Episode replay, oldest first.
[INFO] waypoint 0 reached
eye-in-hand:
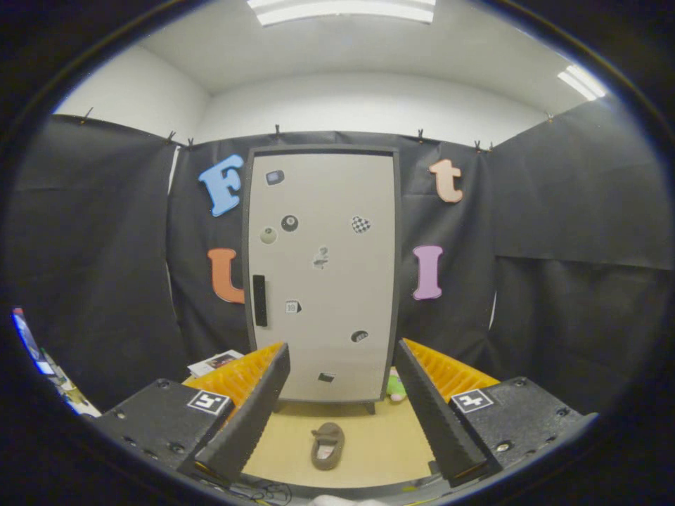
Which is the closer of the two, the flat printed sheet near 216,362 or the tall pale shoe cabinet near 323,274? Going with the tall pale shoe cabinet.
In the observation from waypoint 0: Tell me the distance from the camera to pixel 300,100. 120.5 cm.
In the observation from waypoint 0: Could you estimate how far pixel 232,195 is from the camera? Maybe 106.5 cm.
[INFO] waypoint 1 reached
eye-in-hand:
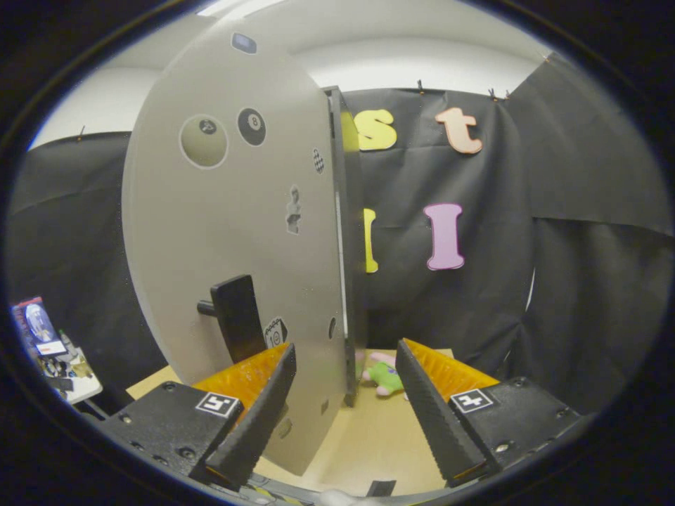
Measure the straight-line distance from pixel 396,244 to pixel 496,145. My estimate is 73.4 cm.
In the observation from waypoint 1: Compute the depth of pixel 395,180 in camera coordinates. Around 88.0 cm.
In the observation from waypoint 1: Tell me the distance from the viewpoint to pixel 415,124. 80.5 cm from the camera.
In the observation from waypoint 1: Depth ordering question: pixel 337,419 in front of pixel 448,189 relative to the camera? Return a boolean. True
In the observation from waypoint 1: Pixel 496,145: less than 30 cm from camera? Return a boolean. False
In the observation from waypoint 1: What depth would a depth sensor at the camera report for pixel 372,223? Its depth is about 93.6 cm.
